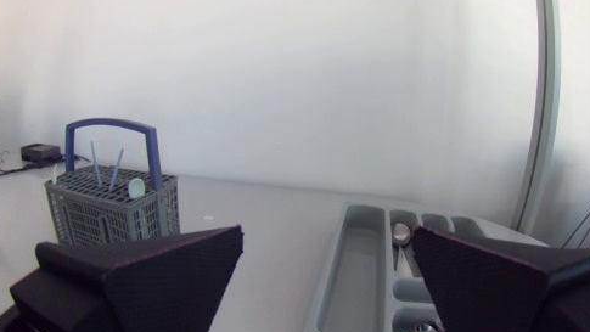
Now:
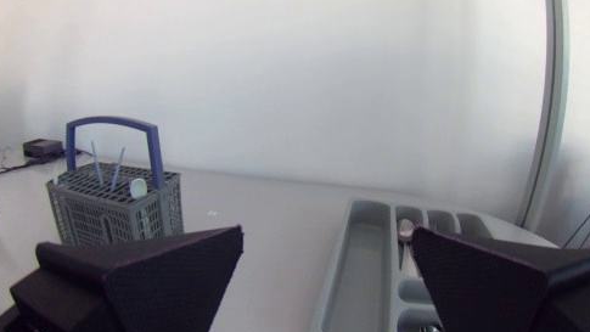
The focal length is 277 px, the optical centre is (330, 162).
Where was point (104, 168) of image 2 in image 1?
[102, 170]
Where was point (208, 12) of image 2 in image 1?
[206, 20]
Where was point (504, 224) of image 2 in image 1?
[499, 227]
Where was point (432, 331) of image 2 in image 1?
[427, 329]
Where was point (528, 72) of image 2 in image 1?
[521, 77]
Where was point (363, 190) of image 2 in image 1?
[357, 195]
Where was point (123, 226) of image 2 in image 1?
[121, 226]
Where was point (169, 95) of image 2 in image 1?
[166, 101]
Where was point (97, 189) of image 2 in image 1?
[96, 189]
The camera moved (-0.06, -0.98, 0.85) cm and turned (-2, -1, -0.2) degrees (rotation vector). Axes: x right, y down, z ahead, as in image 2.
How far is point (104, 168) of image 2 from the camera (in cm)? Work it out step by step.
In image 1: (102, 170)
Lens distortion: too large to triangulate
Depth by eye ≈ 37.8 cm
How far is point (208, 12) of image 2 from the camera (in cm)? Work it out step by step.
In image 1: (206, 20)
Lens distortion: too large to triangulate
Depth by eye ≈ 69.5 cm
